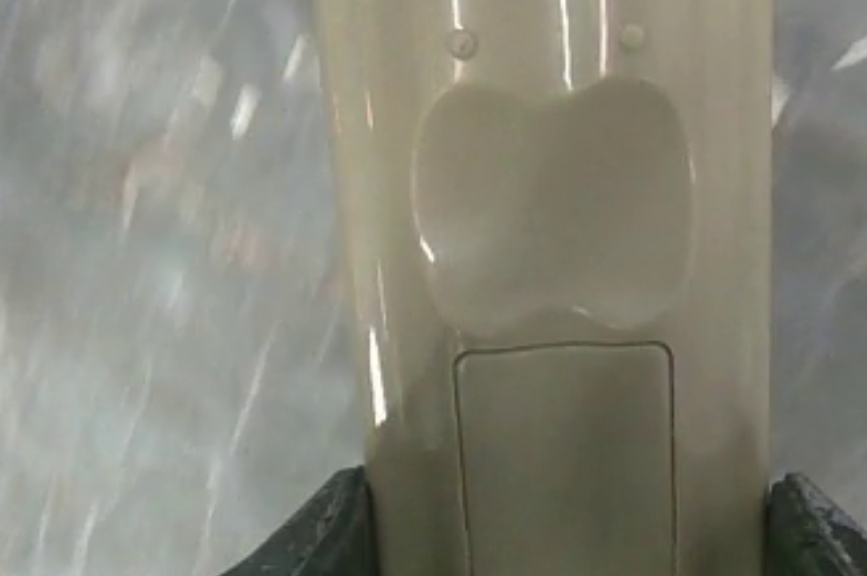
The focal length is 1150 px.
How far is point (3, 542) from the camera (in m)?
0.161
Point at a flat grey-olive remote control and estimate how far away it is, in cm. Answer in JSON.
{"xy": [559, 336], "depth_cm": 12.7}
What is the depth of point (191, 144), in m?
0.154
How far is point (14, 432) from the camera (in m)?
0.158
